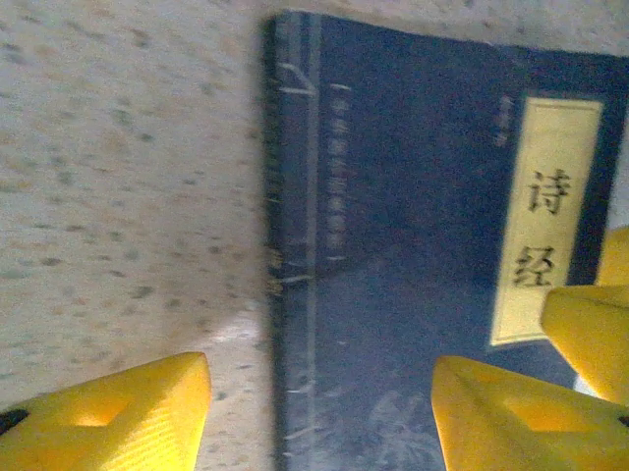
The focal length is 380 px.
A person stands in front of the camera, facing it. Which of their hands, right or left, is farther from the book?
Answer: right
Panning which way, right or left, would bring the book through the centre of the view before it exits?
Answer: right
